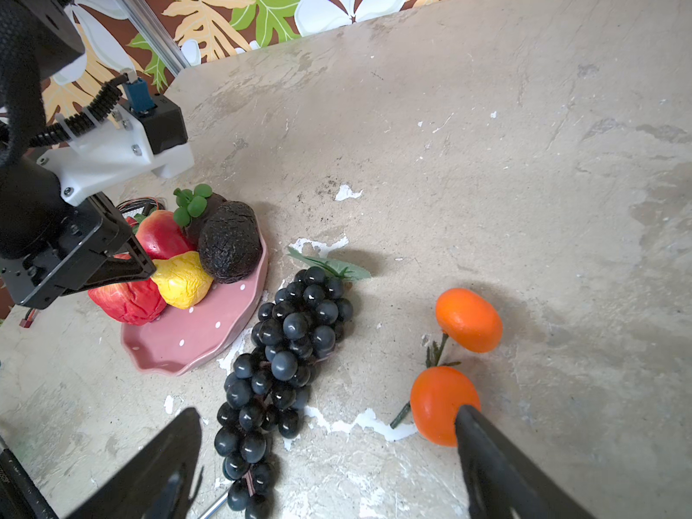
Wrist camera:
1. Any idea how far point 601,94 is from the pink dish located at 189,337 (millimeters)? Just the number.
447
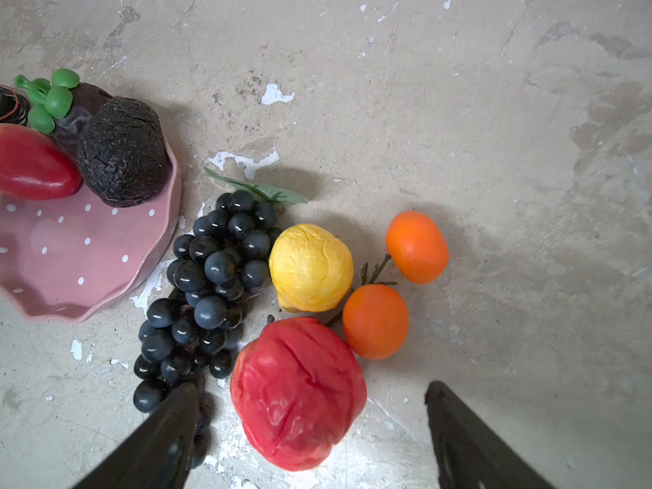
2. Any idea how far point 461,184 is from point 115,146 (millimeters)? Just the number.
250
